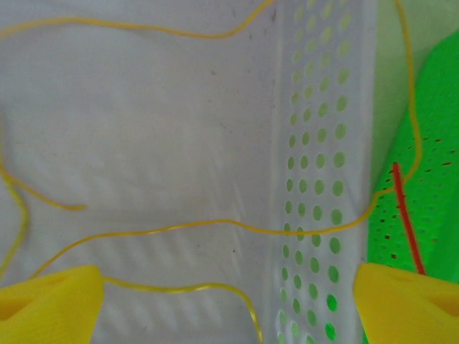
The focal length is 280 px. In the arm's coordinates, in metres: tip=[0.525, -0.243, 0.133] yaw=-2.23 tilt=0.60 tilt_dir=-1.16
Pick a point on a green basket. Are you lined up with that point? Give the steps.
Green basket: pixel (430, 179)
Going straight down, the gripper lands at: (180, 235)
Gap right in the image ~ 0.128 m
Gap up in the image ~ 0.034 m
Image right, in the arm's axes = (cos(yaw), sin(yaw)) = (cos(-2.23), sin(-2.23)) = (-0.612, -0.790)
Image up, in the arm's axes = (-sin(yaw), cos(yaw)) = (0.790, -0.612)
Move = gap right * image right + gap up * image up = 0.128 * (-0.612, -0.790) + 0.034 * (0.790, -0.612) = (-0.051, -0.122) m
Target = tip + move = (0.525, -0.243) + (-0.051, -0.122) = (0.474, -0.365) m
Length of the move = sqrt((-0.051)**2 + (-0.122)**2) = 0.132 m
Lined up (within 0.02 m)? 0.132 >= 0.02, so no
